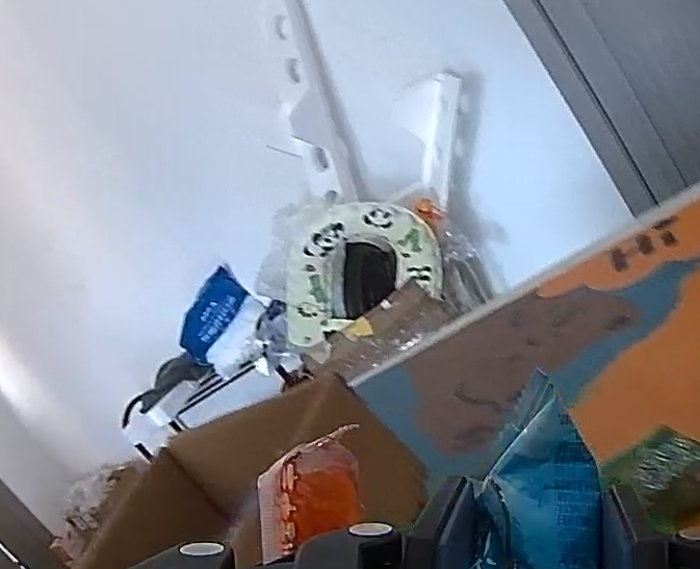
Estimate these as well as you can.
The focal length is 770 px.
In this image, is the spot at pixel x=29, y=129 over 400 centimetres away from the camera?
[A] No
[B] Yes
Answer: [A]
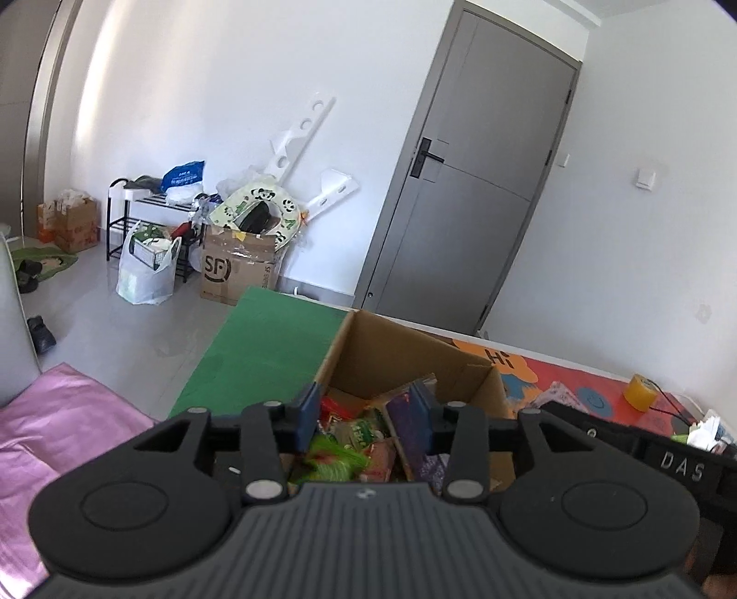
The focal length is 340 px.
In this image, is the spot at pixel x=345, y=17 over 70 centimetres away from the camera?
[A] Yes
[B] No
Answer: [A]
